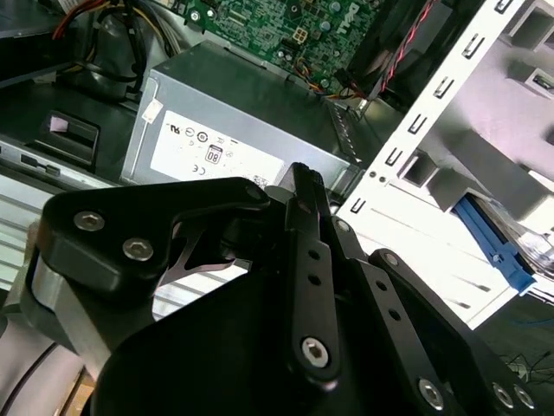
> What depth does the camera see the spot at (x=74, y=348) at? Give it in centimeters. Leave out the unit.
7.3
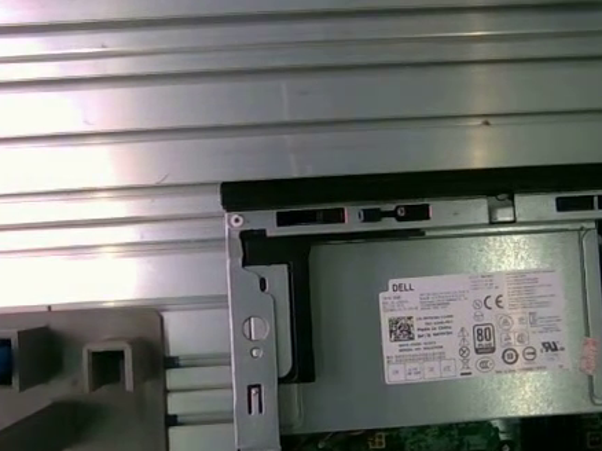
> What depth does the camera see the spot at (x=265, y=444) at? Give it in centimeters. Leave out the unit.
19.8
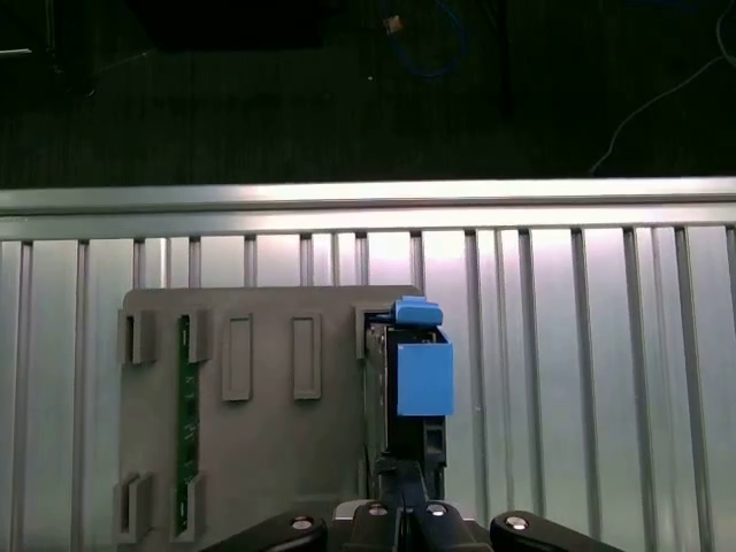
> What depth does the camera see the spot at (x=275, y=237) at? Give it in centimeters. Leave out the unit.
32.6
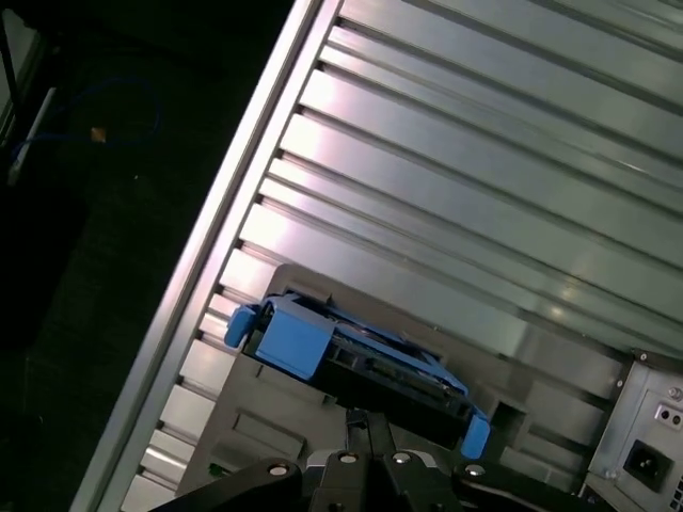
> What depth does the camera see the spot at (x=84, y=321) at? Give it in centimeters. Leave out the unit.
116.9
